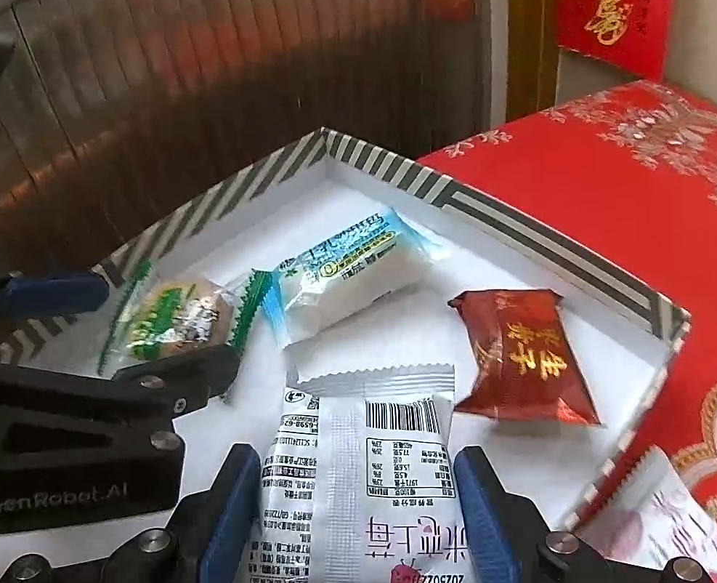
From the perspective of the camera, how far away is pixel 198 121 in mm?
381

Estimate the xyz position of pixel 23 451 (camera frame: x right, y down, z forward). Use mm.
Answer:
(-73, 32, 73)

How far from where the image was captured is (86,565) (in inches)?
2.50

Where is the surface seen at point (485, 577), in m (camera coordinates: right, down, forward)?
(0.027, 0.058, 0.076)

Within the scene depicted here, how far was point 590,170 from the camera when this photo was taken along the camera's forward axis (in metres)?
0.273

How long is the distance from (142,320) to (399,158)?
0.488ft

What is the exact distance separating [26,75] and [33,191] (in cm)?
10.3

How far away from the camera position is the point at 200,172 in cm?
41.0

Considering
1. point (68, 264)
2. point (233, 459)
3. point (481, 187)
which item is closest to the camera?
point (233, 459)

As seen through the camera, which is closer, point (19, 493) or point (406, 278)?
point (19, 493)

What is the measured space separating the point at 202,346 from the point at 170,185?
10.99 inches

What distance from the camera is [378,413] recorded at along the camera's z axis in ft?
0.386

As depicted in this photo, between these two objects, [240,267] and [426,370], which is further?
[240,267]

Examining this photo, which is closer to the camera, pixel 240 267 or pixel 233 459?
pixel 233 459

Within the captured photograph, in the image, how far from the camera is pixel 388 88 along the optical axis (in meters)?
0.496

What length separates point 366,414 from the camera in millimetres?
117

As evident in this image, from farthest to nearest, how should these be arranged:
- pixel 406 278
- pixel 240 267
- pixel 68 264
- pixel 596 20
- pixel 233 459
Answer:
1. pixel 596 20
2. pixel 68 264
3. pixel 240 267
4. pixel 406 278
5. pixel 233 459

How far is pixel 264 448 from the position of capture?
0.162m

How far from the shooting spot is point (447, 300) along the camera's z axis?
0.655 ft

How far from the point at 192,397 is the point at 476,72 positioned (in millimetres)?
599

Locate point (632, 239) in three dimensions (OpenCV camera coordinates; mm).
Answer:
(157, -35, 223)

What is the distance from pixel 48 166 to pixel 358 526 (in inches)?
14.84

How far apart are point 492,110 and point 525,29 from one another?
0.137 metres
